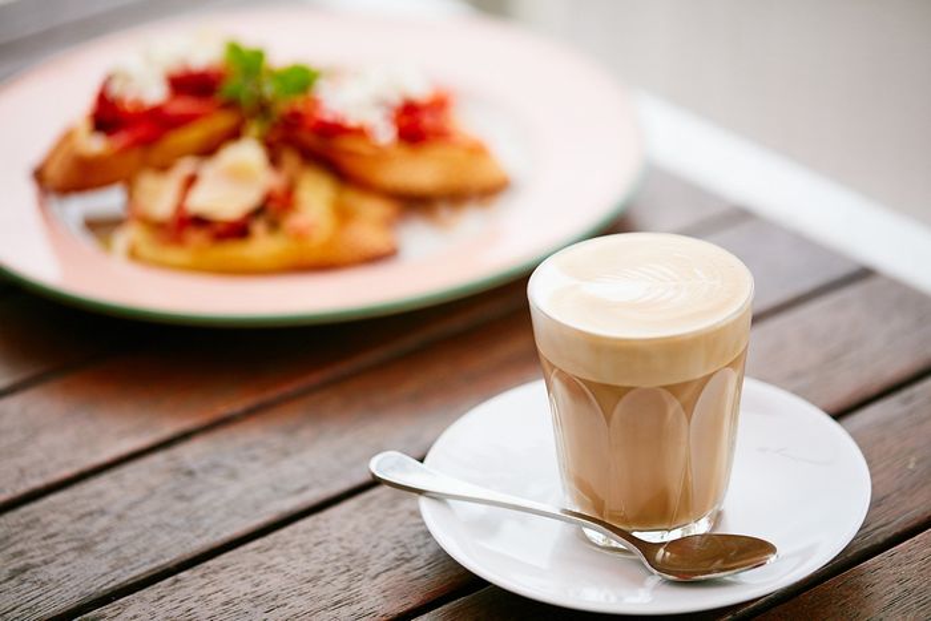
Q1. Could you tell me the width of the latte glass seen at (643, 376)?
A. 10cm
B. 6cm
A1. B

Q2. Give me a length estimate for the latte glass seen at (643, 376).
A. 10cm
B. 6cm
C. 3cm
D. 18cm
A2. A

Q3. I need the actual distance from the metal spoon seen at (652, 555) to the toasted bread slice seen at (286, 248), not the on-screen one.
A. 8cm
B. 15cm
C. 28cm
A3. C

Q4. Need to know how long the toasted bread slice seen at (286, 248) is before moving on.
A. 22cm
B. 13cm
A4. B

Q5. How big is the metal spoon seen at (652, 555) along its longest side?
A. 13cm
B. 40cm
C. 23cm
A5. A

